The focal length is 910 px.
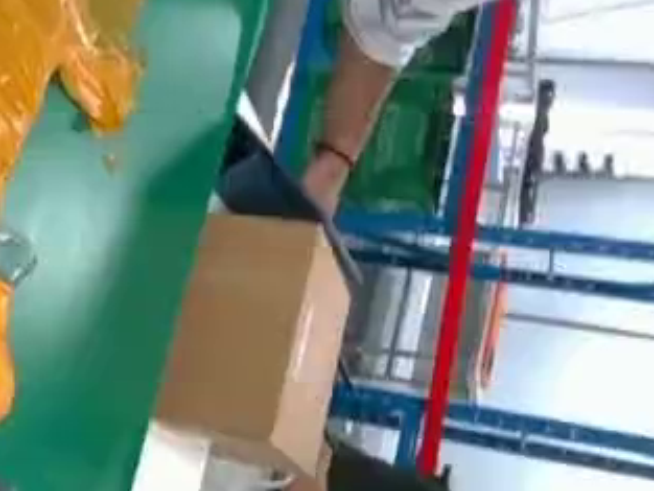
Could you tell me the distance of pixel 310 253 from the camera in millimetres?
901

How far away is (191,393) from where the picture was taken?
86.1 centimetres

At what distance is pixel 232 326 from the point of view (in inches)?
34.66

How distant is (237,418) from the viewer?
847 mm
